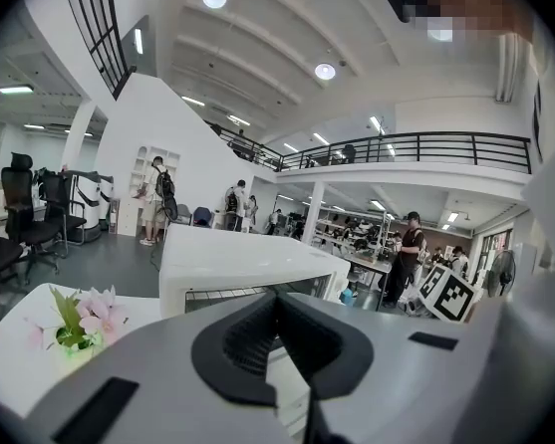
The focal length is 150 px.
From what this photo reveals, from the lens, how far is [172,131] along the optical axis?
264.4 cm

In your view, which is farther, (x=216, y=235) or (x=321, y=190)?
(x=321, y=190)

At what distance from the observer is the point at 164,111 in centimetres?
241.4

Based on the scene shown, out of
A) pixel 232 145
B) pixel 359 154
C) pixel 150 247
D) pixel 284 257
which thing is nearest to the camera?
pixel 284 257

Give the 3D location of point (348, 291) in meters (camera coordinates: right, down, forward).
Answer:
(0.933, 0.912, 1.784)

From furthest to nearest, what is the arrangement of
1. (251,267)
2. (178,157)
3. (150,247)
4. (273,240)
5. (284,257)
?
(178,157)
(150,247)
(273,240)
(284,257)
(251,267)

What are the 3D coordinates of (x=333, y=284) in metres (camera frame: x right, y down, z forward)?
(0.140, 0.156, 0.350)

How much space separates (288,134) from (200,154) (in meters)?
4.41

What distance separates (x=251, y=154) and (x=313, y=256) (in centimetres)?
593.5

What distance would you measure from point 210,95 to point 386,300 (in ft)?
31.07

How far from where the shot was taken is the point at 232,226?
343.7cm

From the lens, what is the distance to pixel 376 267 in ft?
5.59

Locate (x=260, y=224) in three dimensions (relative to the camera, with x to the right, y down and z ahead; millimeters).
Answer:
(-761, 113, 6707)

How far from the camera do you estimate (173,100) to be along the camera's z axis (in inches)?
96.80

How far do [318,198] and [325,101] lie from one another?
151.86 inches

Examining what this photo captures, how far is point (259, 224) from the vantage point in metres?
6.69

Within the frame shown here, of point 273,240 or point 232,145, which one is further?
point 232,145

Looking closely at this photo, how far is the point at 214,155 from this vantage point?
11.282 ft

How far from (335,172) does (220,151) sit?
308.7 cm

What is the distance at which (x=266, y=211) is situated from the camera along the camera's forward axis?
6.81 metres

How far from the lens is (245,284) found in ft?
0.64

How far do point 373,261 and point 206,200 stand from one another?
12.189 ft

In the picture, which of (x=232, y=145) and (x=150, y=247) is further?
(x=232, y=145)
